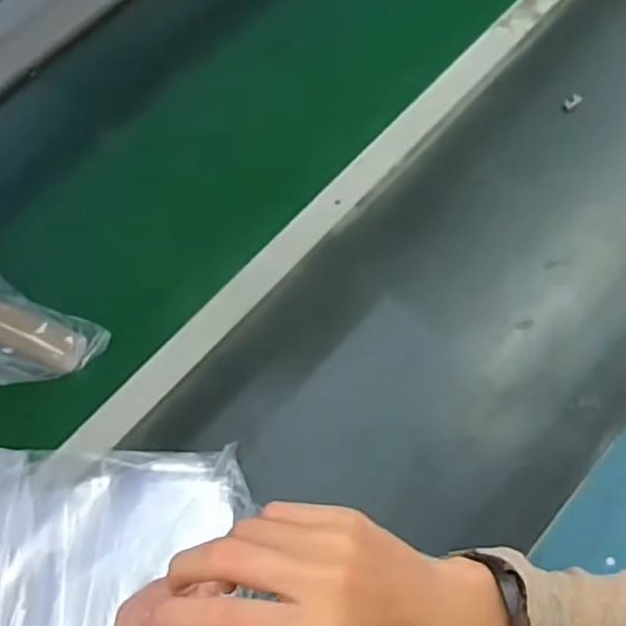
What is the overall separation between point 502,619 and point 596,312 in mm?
382

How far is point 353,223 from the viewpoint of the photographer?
59.4cm

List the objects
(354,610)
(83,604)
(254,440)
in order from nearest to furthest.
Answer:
(354,610)
(83,604)
(254,440)

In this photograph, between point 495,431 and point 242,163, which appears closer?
point 495,431

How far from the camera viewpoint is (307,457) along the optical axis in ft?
1.74

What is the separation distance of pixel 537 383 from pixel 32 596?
17.47 inches

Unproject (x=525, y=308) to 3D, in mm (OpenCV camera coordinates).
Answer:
(198, 1, 614)

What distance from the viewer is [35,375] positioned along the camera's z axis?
0.55 metres

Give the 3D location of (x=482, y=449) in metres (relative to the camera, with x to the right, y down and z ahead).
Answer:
(0.148, 0.122, 0.561)

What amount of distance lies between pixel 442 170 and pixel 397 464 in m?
0.27

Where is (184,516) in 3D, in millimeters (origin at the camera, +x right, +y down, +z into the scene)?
(-93, 153, 480)

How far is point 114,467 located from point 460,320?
12.61 inches

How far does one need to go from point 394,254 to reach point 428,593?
0.37m

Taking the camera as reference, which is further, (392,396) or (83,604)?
(392,396)

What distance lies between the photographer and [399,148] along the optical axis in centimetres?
65.8

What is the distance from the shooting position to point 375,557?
276 millimetres

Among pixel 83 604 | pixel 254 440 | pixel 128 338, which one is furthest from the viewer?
pixel 128 338

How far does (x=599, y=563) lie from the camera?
1152 millimetres

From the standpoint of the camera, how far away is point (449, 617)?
285 millimetres

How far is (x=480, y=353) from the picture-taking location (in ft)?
1.95

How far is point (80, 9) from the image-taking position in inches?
31.40

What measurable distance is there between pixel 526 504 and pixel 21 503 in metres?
0.40

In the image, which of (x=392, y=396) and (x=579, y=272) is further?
(x=579, y=272)
